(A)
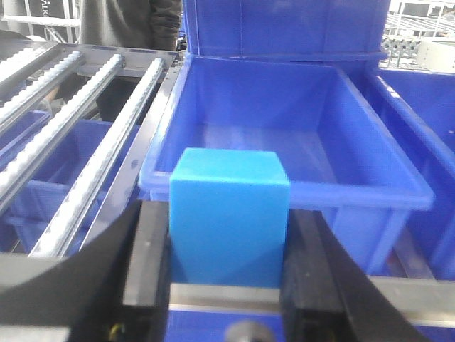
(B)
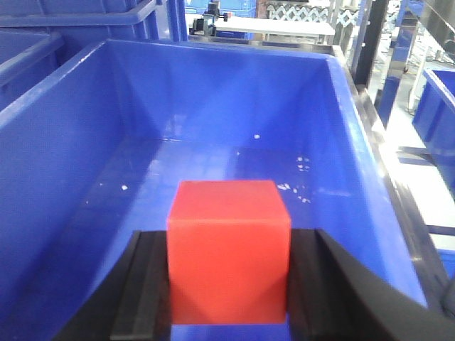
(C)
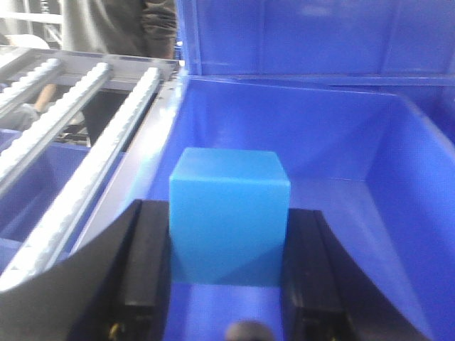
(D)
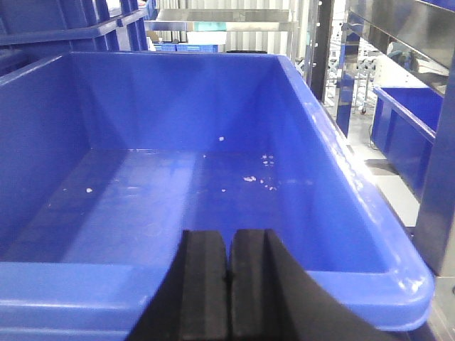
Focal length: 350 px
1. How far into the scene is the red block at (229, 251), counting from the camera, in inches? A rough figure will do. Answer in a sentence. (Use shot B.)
The estimated depth of the red block at (229, 251) from the camera is 4in.
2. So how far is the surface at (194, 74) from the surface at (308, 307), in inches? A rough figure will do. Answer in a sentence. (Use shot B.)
Between the surface at (194, 74) and the surface at (308, 307), the distance is 19in.
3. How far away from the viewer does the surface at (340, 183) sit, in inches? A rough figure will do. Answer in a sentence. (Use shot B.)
The surface at (340, 183) is at a depth of 14in.
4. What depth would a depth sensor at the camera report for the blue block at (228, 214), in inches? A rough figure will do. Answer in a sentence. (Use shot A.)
The range from the camera to the blue block at (228, 214) is 4in.
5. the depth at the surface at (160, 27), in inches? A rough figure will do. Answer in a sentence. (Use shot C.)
The z-distance from the camera to the surface at (160, 27) is 41in.
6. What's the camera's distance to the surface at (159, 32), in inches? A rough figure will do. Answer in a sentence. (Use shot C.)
The depth at the surface at (159, 32) is 41in.
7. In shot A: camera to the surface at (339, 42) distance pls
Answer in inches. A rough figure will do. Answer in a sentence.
From where the picture was taken, the surface at (339, 42) is about 31in away.
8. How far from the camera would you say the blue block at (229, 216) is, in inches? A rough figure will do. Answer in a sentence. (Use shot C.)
The estimated depth of the blue block at (229, 216) from the camera is 4in.
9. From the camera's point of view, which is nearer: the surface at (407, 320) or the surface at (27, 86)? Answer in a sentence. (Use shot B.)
In the comparison between the surface at (407, 320) and the surface at (27, 86), the closer to the camera is the surface at (407, 320).
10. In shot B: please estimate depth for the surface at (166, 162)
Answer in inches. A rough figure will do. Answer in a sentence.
From the lens, the surface at (166, 162) is about 22in away.
